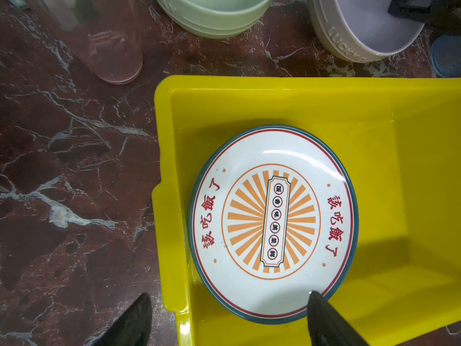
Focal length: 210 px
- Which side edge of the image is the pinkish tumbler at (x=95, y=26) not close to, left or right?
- right
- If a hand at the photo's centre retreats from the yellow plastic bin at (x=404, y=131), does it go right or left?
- left
